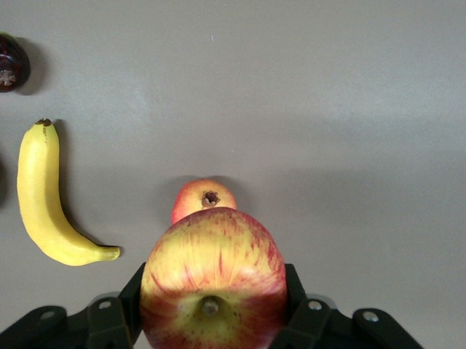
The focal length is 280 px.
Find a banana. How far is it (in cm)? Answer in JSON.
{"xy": [47, 200], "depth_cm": 33.5}
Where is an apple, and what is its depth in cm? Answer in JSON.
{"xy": [212, 280], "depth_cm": 11.3}
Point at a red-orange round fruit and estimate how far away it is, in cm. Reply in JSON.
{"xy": [204, 200], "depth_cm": 29.7}
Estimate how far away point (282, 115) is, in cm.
34.9
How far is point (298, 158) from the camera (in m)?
0.36
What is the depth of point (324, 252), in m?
0.39
